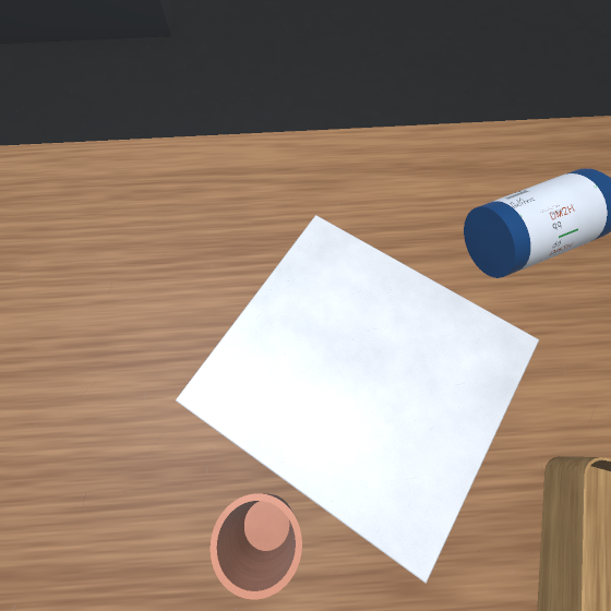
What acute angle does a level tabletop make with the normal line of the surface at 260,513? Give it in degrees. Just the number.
90
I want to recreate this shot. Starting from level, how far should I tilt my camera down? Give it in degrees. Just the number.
70
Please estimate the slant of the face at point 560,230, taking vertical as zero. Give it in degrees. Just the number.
50
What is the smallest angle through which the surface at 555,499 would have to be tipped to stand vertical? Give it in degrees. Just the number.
0
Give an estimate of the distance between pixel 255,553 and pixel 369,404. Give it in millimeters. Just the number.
134
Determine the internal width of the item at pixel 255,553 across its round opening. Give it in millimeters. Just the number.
47
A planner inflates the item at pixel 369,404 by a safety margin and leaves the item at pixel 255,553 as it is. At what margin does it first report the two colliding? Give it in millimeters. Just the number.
11
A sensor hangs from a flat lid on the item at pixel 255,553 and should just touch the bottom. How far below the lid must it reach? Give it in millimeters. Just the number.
66
